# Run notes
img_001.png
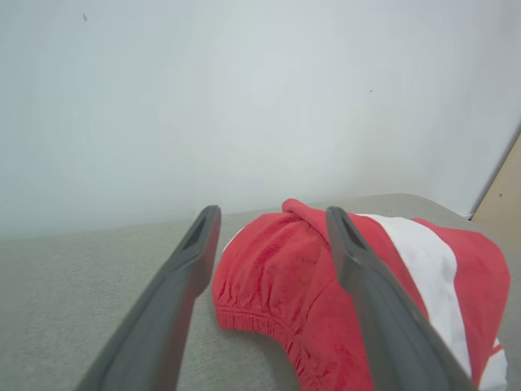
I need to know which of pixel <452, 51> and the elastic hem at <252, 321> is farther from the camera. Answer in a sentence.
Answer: Between pixel <452, 51> and the elastic hem at <252, 321>, the object deeper in the scene is pixel <452, 51>.
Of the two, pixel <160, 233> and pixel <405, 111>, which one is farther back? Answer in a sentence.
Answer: Comparing pixel <405, 111> and pixel <160, 233>, the more distant object is pixel <405, 111>.
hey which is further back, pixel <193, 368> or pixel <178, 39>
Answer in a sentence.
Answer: Checking pixel <193, 368> against pixel <178, 39>, the farther from the camera turns out to be pixel <178, 39>.
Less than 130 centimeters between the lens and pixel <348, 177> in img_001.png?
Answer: Yes
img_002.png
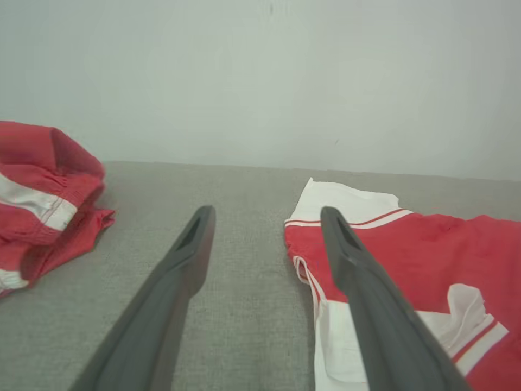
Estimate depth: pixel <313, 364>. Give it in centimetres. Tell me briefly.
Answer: Measured from the camera, pixel <313, 364> is 17.3 centimeters away.
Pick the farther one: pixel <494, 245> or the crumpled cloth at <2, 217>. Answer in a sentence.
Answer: Between pixel <494, 245> and the crumpled cloth at <2, 217>, the greater distance from the camera belongs to pixel <494, 245>.
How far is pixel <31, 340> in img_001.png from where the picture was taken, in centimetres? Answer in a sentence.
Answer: Looking through the camera, pixel <31, 340> in img_001.png is about 18.9 centimeters away.
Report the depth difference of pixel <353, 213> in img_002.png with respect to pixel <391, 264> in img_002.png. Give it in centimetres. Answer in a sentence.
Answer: How much farther pixel <353, 213> in img_002.png is than pixel <391, 264> in img_002.png from the camera: 7.2 centimeters.
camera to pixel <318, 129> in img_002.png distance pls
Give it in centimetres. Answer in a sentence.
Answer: Relative to the camera, pixel <318, 129> in img_002.png sits at a depth of 61.2 centimeters.
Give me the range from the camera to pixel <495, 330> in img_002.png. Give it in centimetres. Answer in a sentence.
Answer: Along the camera's viewing axis, pixel <495, 330> in img_002.png is 18.6 centimeters out.
